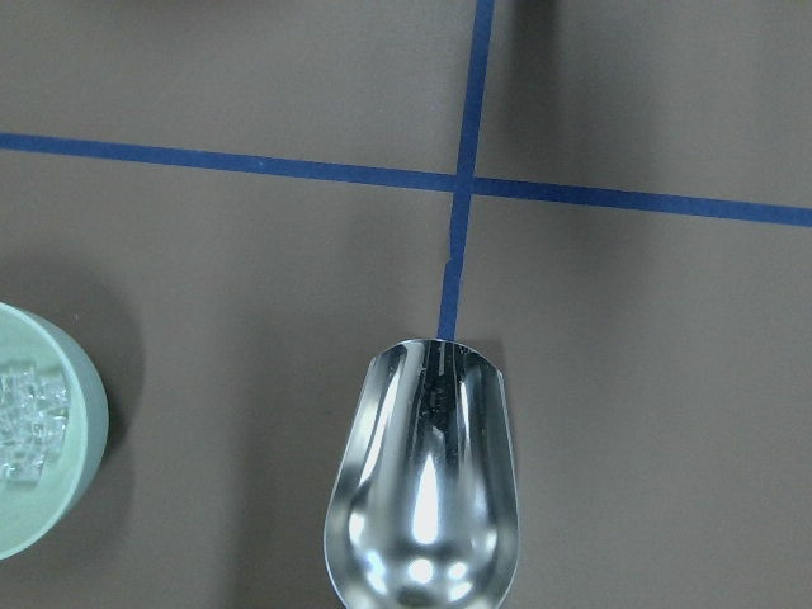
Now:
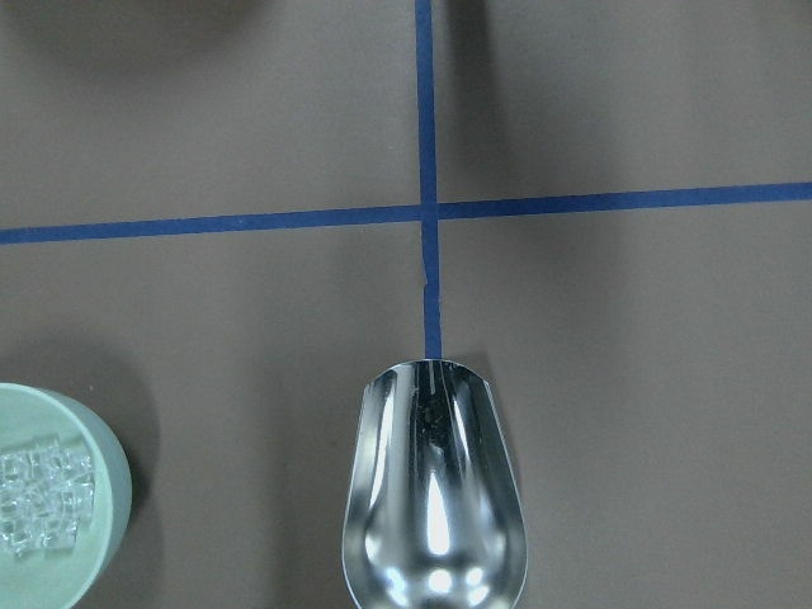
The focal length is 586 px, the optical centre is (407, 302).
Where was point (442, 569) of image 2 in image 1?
[424, 558]
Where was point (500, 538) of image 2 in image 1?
[491, 535]
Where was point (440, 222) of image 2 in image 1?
[474, 197]
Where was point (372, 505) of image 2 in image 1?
[362, 483]
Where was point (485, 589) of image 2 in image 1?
[467, 585]
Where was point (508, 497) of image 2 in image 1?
[503, 494]
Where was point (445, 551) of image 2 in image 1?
[431, 540]
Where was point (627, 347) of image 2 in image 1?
[648, 356]
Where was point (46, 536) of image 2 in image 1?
[10, 466]
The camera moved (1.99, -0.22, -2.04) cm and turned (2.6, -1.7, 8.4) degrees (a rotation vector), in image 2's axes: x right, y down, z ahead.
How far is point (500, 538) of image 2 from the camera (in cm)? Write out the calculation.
In image 1: (491, 535)
Lens distortion: small
Corrected for the turn = (491, 535) rotated by (-2.6, 1.7, -8.4) degrees = (547, 551)
Shift in x = 547 - 500 = 47 px
Pixels from centre = 547 - 407 = 140 px
Depth = (focal length * move right - pixels from centre * move ahead) / shift = (586 * 1.99 - 140 * (-2.04)) / 47 = (1166.14 - (-285.6)) / 47 = 1451.74 / 47 = 30.9 cm
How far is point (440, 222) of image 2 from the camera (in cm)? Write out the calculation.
In image 1: (474, 197)
Lens distortion: small
Corrected for the turn = (474, 197) rotated by (-2.6, 1.7, -8.4) degrees = (477, 214)
Shift in x = 477 - 440 = 37 px
Pixels from centre = 477 - 407 = 70 px
Depth = (focal length * move right - pixels from centre * move ahead) / shift = (586 * 1.99 - 70 * (-2.04)) / 37 = (1166.14 - (-142.8)) / 37 = 1308.94 / 37 = 35.4 cm
